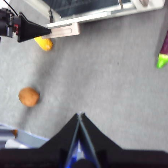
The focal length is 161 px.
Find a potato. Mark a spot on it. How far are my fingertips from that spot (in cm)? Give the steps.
Where the fingertips would meet: pixel (81, 116), depth: about 13.4 cm
Potato: pixel (29, 96), depth: about 56.1 cm
Ahead = object depth - fingertip depth = 56.1 - 13.4 = 42.7 cm
Right of the fingertips: about -17.9 cm
Down from the fingertips: about 1.3 cm
Total distance = sqrt(ahead^2 + right^2 + down^2) = sqrt(42.7^2 + (-17.9)^2 + 1.3^2) = 46.3 cm
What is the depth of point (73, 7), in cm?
48.7
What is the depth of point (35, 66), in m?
0.664
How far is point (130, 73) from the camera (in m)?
0.424
